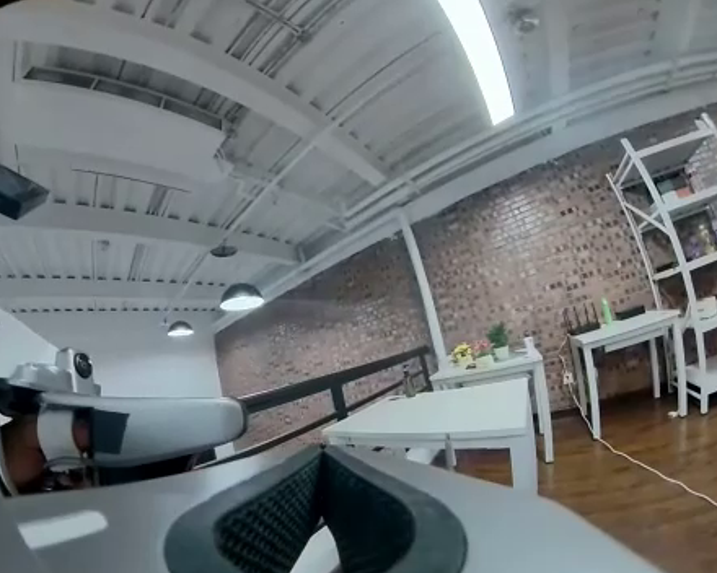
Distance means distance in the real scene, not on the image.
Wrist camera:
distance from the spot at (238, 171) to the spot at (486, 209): 233 centimeters
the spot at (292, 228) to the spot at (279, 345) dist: 200 centimeters
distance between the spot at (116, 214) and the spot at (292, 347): 300 centimeters
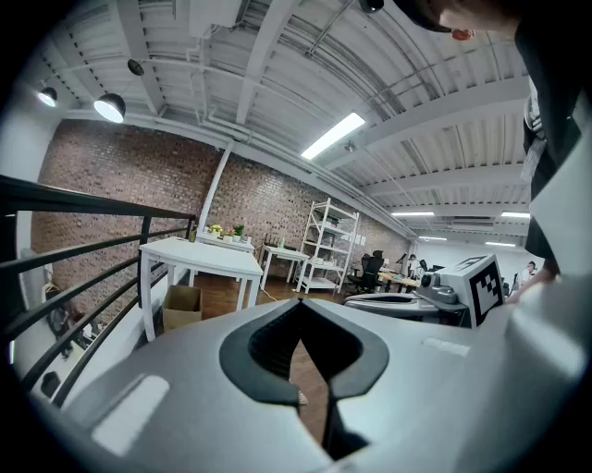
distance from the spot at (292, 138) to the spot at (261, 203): 144 centimeters
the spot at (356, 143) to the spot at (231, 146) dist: 216 centimeters
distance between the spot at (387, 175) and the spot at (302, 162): 198 centimeters
